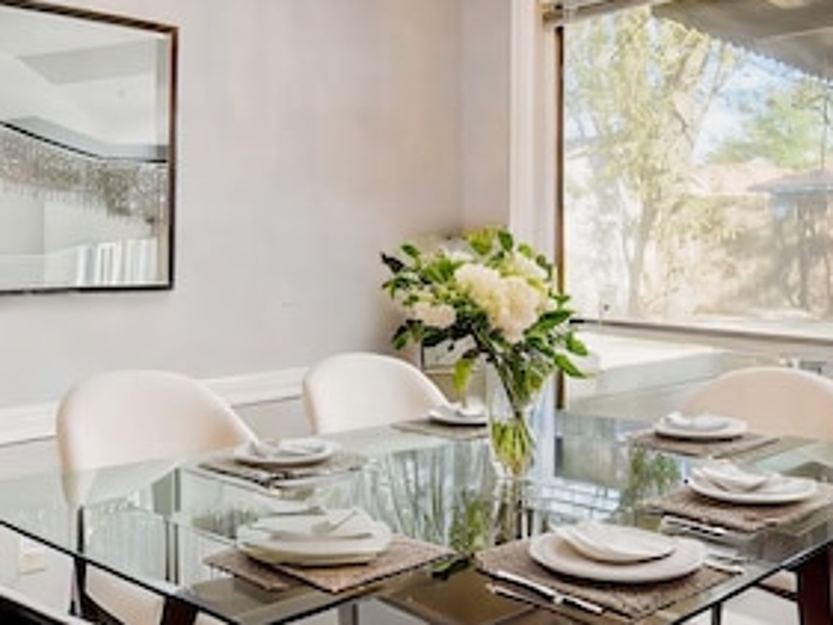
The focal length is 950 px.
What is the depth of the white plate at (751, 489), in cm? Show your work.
Edge pixels: (686, 480), (815, 495)
Physical span ≈ 23.9 cm
Span in the image = sqrt((815 - 686)^2 + (495 - 480)^2) = 130 px
Distance from the camera = focal length * physical span / span in the image = 950 * 23.9 / 130 = 174.7 cm
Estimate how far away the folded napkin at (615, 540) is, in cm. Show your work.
Edge pixels: (554, 532), (674, 552)
Physical span ≈ 18.1 cm
Span in the image = sqrt((674 - 554)^2 + (552 - 532)^2) = 122 px
Distance from the camera = focal length * physical span / span in the image = 950 * 18.1 / 122 = 140.9 cm
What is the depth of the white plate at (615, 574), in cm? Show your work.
Edge pixels: (527, 554), (705, 562)
Physical span ≈ 25.5 cm
Span in the image = sqrt((705 - 527)^2 + (562 - 554)^2) = 178 px
Distance from the camera = focal length * physical span / span in the image = 950 * 25.5 / 178 = 136.1 cm
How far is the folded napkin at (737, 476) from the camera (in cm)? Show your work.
Edge pixels: (691, 473), (774, 484)
Physical span ≈ 15.9 cm
Span in the image = sqrt((774 - 691)^2 + (484 - 473)^2) = 84 px
Distance from the camera = focal length * physical span / span in the image = 950 * 15.9 / 84 = 179.8 cm
